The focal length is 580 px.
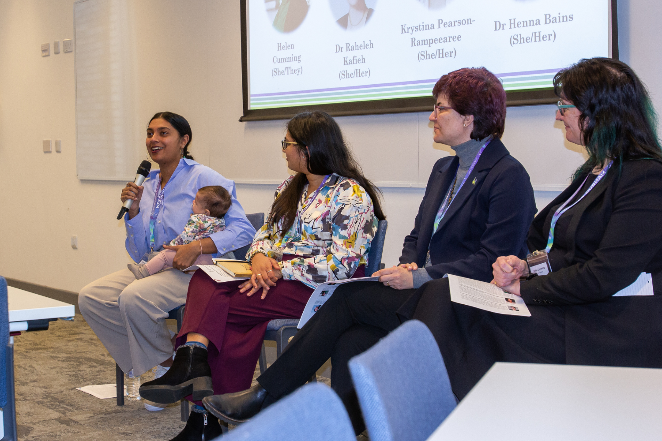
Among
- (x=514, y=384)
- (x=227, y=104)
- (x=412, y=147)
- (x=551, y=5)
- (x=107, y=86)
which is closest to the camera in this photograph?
(x=514, y=384)

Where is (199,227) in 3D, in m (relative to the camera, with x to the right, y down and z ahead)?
(-0.64, 0.04, 2.81)

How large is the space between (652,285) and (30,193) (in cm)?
536

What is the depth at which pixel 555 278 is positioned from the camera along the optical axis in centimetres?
170

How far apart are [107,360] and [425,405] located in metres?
3.03

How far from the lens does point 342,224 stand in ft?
7.61

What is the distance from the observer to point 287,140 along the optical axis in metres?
2.52

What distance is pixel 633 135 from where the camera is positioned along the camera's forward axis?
172cm

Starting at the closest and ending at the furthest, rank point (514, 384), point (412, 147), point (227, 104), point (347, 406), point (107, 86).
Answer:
point (514, 384), point (347, 406), point (412, 147), point (227, 104), point (107, 86)

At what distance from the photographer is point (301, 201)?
2.56m

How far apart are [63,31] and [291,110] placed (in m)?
2.70

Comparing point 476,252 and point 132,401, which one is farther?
point 132,401

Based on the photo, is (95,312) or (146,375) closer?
(95,312)

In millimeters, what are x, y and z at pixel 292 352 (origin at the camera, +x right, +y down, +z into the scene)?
(-128, 441, 1944)

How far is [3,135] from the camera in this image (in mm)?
5738

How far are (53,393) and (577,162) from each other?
2763 millimetres

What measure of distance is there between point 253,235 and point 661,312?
1853 millimetres

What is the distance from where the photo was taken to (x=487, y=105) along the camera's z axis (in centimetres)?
223

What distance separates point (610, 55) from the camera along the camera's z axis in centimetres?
241

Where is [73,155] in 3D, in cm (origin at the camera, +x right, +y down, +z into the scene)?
(-219, -56, 495)

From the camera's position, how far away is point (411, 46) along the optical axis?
3002mm

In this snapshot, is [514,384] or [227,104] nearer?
[514,384]

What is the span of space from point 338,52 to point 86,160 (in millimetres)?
2637
